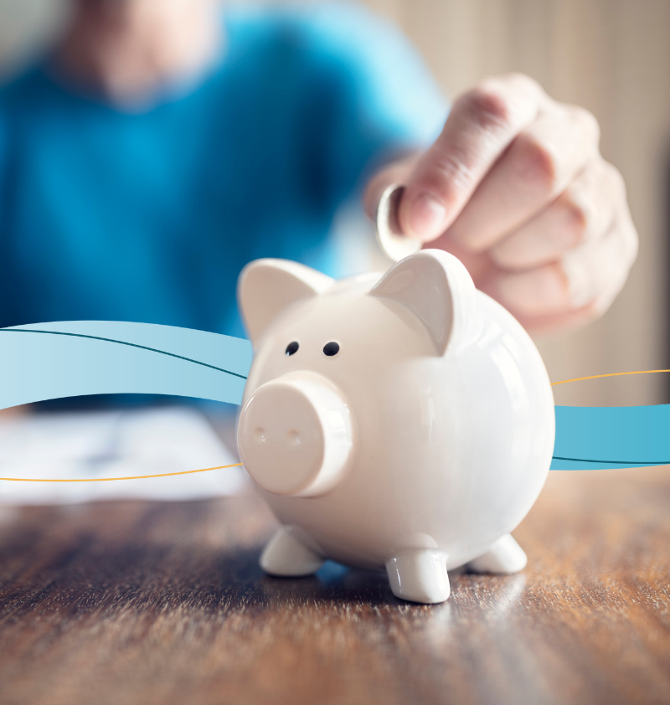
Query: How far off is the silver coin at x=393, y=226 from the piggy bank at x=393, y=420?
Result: ~3.5 in
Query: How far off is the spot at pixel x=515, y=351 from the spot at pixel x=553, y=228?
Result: ~3.8 in
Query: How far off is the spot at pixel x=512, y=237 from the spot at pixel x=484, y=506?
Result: ~5.0 in
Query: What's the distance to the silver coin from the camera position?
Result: ~13.1 in
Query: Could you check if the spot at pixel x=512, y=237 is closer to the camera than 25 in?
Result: Yes
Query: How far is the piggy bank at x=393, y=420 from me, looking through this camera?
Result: ~10.6 in
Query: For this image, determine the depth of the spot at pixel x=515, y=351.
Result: ~11.3 in
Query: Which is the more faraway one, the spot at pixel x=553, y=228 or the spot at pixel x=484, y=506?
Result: The spot at pixel x=553, y=228
